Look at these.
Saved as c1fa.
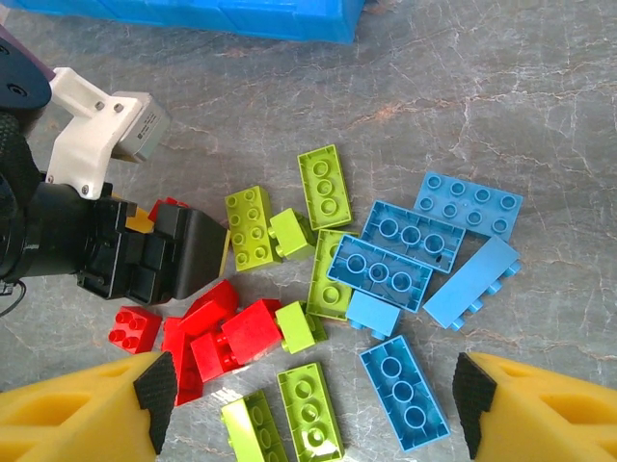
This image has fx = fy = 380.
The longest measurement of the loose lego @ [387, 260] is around 6 cm.
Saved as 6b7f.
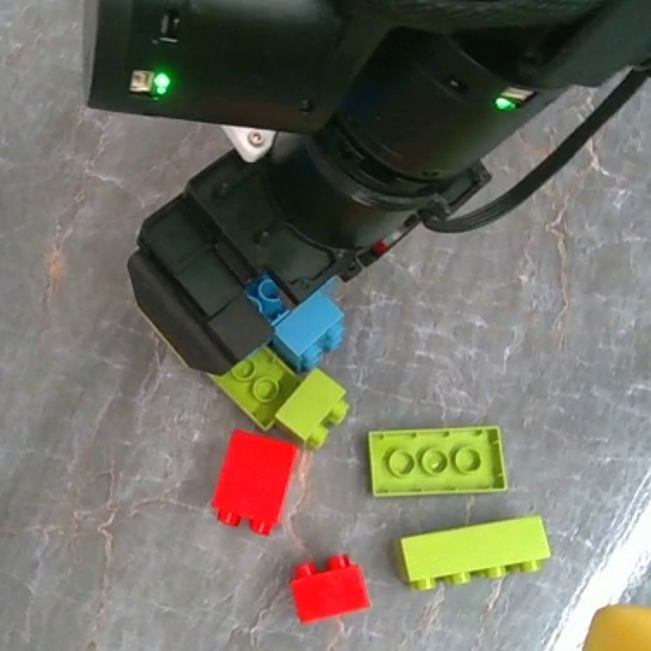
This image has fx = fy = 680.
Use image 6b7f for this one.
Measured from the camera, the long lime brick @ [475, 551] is 30 cm away.
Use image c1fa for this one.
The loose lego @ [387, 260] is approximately 3 cm in width.
